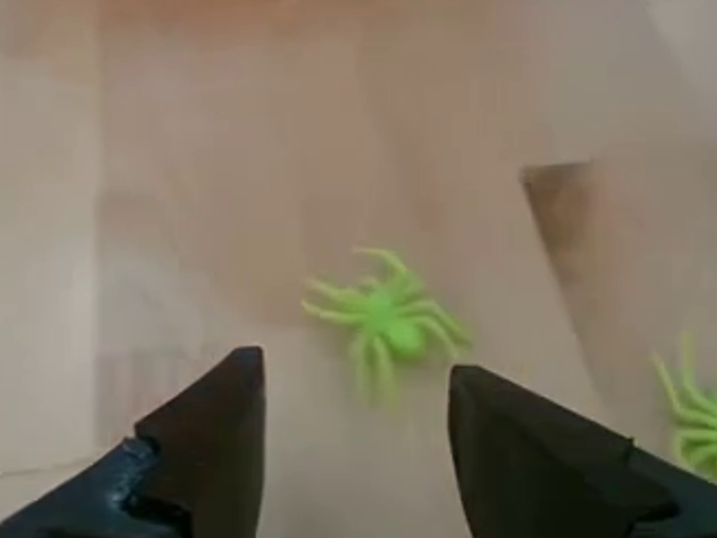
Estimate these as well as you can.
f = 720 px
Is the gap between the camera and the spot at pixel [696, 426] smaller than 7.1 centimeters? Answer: no
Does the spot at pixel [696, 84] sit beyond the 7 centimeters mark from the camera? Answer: yes
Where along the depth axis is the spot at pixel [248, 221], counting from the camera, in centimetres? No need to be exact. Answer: Roughly 15 centimeters.
